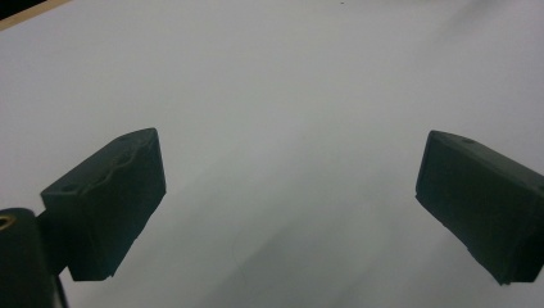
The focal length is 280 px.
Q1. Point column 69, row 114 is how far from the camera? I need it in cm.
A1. 20.1

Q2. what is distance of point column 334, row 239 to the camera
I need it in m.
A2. 0.124

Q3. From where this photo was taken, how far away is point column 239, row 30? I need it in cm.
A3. 23.7

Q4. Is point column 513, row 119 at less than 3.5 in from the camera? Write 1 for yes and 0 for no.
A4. 0

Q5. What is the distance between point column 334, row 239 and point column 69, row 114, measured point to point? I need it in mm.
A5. 202

